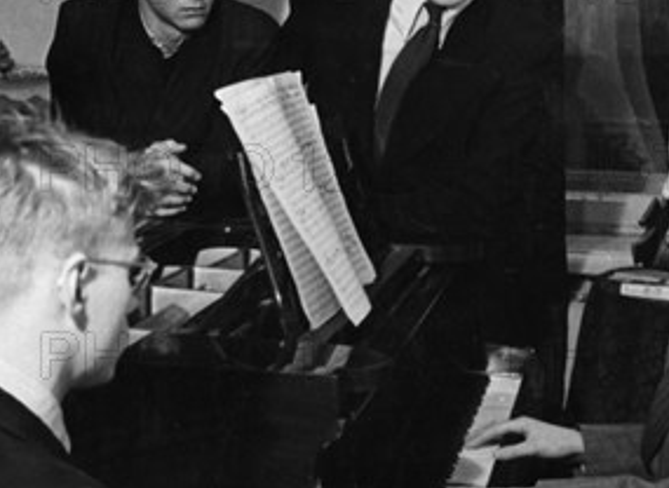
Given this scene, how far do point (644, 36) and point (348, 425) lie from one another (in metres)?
2.63

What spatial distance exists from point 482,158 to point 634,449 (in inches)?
35.1

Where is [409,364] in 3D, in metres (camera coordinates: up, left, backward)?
(-0.20, -0.12, -2.79)

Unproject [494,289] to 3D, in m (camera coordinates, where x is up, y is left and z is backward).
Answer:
(-0.10, -0.35, -3.81)

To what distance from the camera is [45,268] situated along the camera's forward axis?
5.78ft

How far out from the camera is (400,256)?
10.0 ft

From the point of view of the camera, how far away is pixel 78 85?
12.3 ft

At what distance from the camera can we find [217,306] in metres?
2.60

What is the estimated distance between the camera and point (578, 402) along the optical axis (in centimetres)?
434

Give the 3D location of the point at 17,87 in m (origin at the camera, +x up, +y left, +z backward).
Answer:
(0.43, 0.88, -4.71)

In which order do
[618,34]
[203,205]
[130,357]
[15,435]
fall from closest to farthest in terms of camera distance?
1. [15,435]
2. [130,357]
3. [203,205]
4. [618,34]

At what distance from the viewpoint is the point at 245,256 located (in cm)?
296

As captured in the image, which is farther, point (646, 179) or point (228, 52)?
point (646, 179)

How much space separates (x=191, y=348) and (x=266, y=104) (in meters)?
0.40

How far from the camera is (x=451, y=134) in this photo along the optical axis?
372cm

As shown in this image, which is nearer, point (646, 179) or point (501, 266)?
point (501, 266)

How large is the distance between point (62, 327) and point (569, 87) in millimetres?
3241

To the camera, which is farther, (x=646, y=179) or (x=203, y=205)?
(x=646, y=179)

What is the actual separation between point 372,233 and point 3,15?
6.69ft

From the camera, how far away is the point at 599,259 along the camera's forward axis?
4636mm

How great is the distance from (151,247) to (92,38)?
96 centimetres

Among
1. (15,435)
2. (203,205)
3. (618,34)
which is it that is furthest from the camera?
(618,34)

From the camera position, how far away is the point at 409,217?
3508mm
